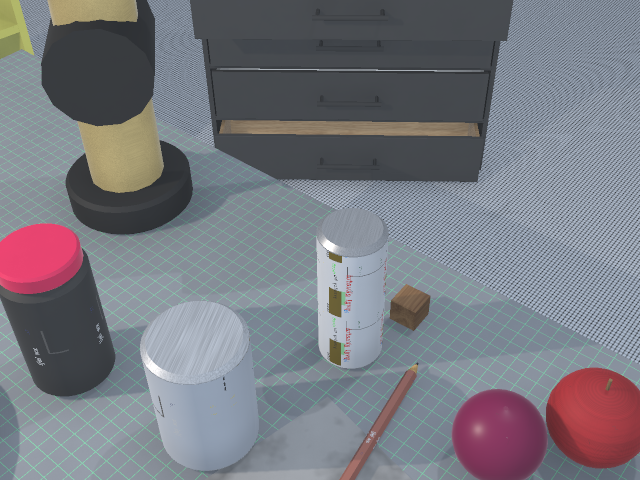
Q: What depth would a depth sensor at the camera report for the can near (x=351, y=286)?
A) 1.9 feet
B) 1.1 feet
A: A
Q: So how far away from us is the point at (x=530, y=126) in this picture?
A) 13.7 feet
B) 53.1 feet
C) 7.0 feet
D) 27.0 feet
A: C
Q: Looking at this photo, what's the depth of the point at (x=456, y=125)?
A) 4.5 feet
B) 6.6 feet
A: B
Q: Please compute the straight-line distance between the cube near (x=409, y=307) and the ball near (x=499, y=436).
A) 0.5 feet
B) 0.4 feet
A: A
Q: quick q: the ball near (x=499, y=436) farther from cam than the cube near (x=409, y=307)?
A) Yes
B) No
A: B
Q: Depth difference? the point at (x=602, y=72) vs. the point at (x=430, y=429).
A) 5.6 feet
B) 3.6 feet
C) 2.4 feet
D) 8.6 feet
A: A
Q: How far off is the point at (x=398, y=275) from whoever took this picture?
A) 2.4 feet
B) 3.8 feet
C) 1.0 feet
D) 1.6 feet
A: A
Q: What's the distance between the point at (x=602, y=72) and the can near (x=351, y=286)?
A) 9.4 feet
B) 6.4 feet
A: B
